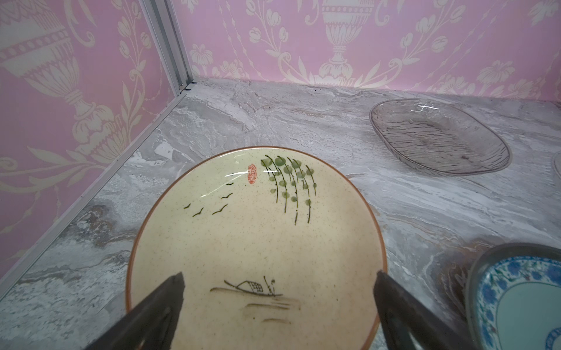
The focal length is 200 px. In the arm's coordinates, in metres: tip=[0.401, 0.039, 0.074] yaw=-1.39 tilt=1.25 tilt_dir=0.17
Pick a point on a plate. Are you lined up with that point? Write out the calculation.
Plate: at (263, 225)
Where the gripper would land, going straight down: (275, 313)
Gap right in the image: about -0.010 m
Gap up in the image: about 0.064 m
Image right, in the arm's axes = (cos(yaw), sin(yaw)) = (cos(-1.39), sin(-1.39)) = (0.180, -0.984)
Image up, in the arm's axes = (-sin(yaw), cos(yaw)) = (0.984, 0.180)
Move = gap right * image right + gap up * image up = -0.010 * (0.180, -0.984) + 0.064 * (0.984, 0.180) = (0.061, 0.021) m
New position = tip + move = (0.401, 0.039) + (0.061, 0.021) = (0.462, 0.060) m
Length of the move = sqrt(0.061^2 + 0.021^2) = 0.065 m
Lined up (within 0.02 m)? 0.065 >= 0.02, so no
